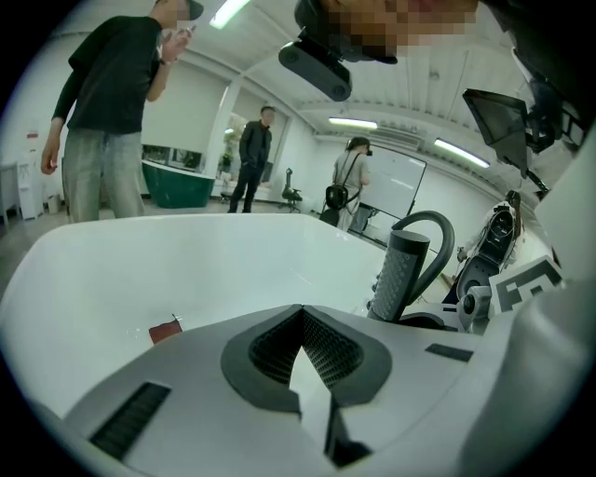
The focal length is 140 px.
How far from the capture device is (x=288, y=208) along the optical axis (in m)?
3.963

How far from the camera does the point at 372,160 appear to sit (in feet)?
5.561

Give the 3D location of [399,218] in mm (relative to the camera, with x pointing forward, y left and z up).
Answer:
(1649, -1343, 238)

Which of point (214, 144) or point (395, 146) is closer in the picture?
point (214, 144)

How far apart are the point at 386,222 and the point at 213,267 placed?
12.265 feet

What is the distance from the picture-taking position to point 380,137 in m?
2.616

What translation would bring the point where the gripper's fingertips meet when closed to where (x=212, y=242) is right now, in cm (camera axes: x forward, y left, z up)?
(43.9, 38.4, 2.5)

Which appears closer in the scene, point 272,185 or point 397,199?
point 397,199

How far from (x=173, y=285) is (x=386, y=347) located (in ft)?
2.228

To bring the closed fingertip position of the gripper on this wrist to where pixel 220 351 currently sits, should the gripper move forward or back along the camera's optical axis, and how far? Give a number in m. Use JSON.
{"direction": "back", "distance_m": 0.050}

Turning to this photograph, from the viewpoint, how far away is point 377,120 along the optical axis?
7.770 ft

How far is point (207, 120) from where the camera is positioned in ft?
6.132

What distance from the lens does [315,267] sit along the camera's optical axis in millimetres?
1032

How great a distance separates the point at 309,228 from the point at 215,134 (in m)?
2.625

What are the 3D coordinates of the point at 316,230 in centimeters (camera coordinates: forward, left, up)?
(104.4, -12.2, 4.2)

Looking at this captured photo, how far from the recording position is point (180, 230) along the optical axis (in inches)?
16.71

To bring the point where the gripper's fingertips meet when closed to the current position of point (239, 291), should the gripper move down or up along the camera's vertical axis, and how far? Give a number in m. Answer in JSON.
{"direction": "down", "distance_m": 0.249}

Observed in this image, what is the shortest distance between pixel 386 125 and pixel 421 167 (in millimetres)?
1954

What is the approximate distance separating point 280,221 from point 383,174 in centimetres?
165.9

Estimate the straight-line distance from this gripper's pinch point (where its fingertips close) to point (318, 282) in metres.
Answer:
0.960

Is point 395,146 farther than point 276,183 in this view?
No

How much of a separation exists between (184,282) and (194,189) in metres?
1.884

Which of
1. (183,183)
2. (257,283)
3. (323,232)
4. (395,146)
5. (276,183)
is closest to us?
(257,283)

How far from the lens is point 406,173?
4.922ft

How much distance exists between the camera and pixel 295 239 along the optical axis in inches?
40.29

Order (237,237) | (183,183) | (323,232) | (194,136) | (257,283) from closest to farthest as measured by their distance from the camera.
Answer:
1. (237,237)
2. (257,283)
3. (323,232)
4. (183,183)
5. (194,136)

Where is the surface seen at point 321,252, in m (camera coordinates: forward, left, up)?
(1.014, -0.160, -0.123)
